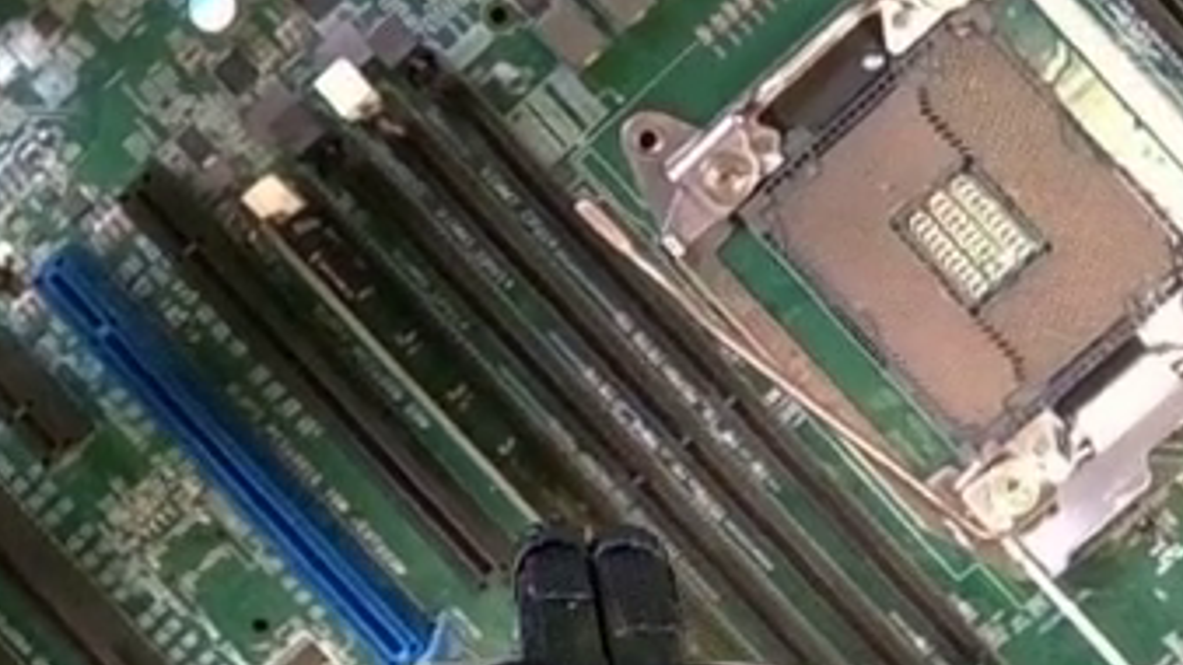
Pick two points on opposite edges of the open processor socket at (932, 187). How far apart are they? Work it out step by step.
Actual size ≈ 8.4 cm
Opposite edges: (806, 47), (1162, 443)
Size in pixels = sqrt((1162 - 806)^2 + (443 - 47)^2) = 532 px
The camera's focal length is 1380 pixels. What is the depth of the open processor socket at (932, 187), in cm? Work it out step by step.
Distance from the camera = focal length * actual size / size in pixels = 1380 * 8.4 / 532 = 21.8 cm
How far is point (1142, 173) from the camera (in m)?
0.225
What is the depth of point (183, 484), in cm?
24.1
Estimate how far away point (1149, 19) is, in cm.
22.2
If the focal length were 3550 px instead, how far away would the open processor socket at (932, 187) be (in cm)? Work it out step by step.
Distance from the camera = focal length * actual size / size in pixels = 3550 * 8.4 / 532 = 56.1 cm
